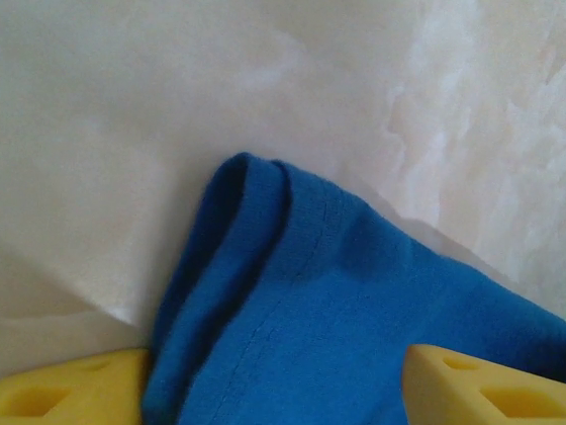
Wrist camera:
* **which farther the point at column 234, row 125 or the shirt at column 308, row 305:** shirt at column 308, row 305
* **the point at column 324, row 213 depth value (inches):** 3.7
* **the point at column 187, row 273 camera depth (inches):** 3.3
* **the point at column 349, row 36 depth (inches):** 3.5
* **the point at column 222, row 70 depth (from camera) (inches):** 3.0
* **the shirt at column 308, row 305 to the point at column 35, row 113 straight line (inches):** 3.0
* **3D distance between the point at column 187, row 273 and the point at column 222, row 70 (inches):** 1.7
* **spatial distance the point at column 59, row 122 to the point at column 324, row 213 (inches):** 2.3
